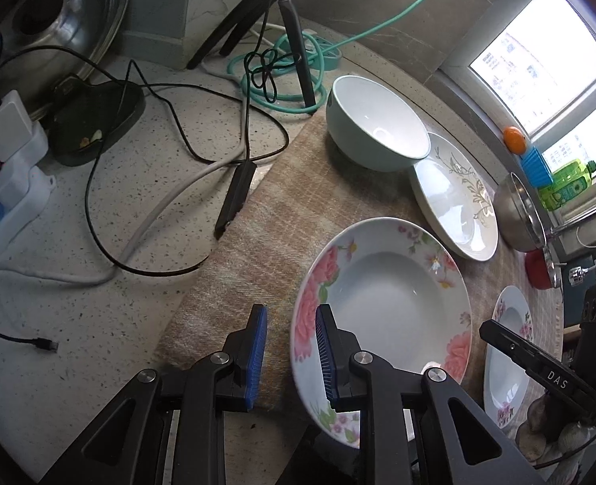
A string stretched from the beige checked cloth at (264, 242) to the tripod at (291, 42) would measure 0.224m.
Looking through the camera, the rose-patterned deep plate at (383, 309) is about 0.188m away.
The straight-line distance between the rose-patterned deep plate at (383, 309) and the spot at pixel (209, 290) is 0.136m.
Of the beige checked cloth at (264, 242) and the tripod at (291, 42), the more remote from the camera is the tripod.
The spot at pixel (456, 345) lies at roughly 0.177m from the camera.
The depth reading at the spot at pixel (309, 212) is 0.202m.
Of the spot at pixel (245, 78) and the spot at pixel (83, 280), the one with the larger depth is the spot at pixel (245, 78).
